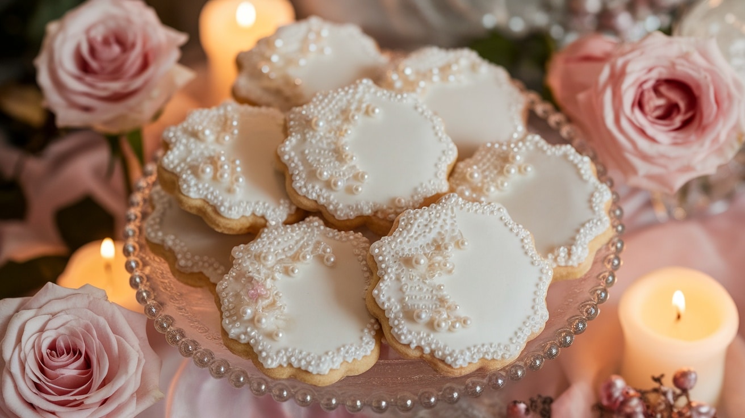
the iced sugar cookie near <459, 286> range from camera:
0.429 meters
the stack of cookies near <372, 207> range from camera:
0.454 meters
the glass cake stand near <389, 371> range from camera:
0.438 meters
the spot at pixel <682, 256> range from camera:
0.570 meters
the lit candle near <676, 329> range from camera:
0.488 meters
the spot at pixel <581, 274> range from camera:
0.457 meters
